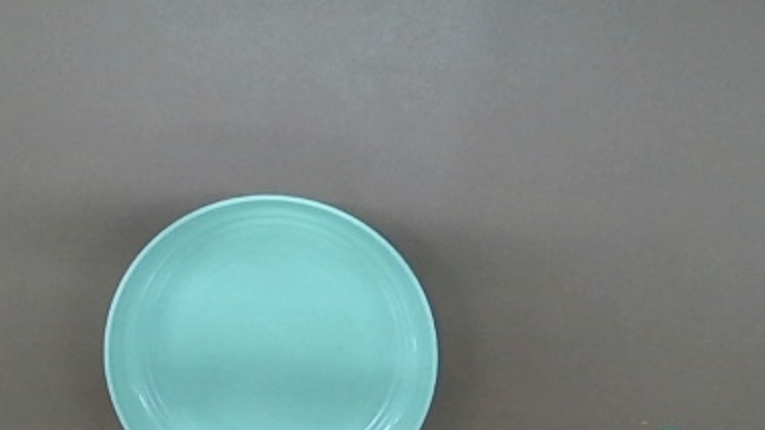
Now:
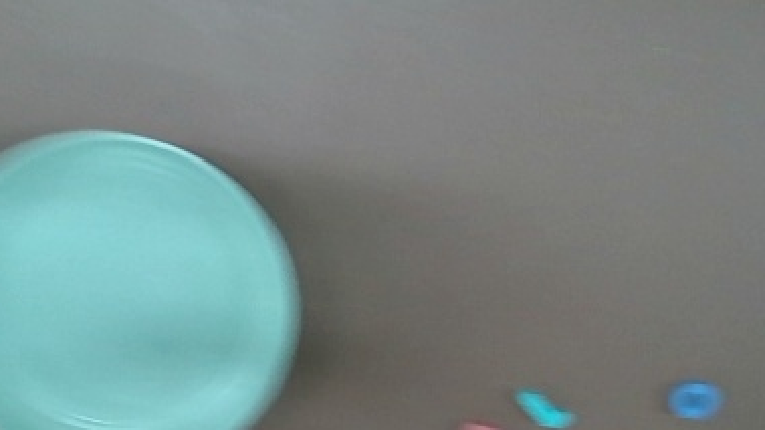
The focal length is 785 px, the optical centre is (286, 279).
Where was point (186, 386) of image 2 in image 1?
[336, 429]
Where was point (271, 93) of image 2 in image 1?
[413, 153]
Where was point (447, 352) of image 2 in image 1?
[586, 394]
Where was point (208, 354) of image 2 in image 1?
[357, 398]
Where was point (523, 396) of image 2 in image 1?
out of view
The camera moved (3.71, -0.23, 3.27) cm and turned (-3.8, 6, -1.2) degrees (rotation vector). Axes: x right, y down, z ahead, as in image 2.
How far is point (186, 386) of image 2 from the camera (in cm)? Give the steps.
In image 1: (336, 429)
Lens distortion: small
Corrected for the turn = (336, 429) rotated by (3.8, -6, 1.2) degrees = (251, 376)
Parallax in x = 251 − 186 = 65 px
Pixels from centre = 251 − 286 = -35 px
Depth = (focal length × move right − pixels from centre × move ahead) ÷ parallax = (785 × 3.71 − (-35) × 3.27) ÷ 65 = (2912.35 − (-114.45)) ÷ 65 = 3026.8 ÷ 65 = 46.6 cm
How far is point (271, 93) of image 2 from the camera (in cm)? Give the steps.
In image 1: (413, 153)
Lens distortion: small
Corrected for the turn = (413, 153) rotated by (3.8, -6, 1.2) degrees = (334, 103)
Parallax in x = 334 − 271 = 63 px
Pixels from centre = 334 − 286 = 48 px
Depth = (focal length × move right − pixels from centre × move ahead) ÷ parallax = (785 × 3.71 − 48 × 3.27) ÷ 63 = (2912.35 − 156.96) ÷ 63 = 2755.39 ÷ 63 = 43.7 cm
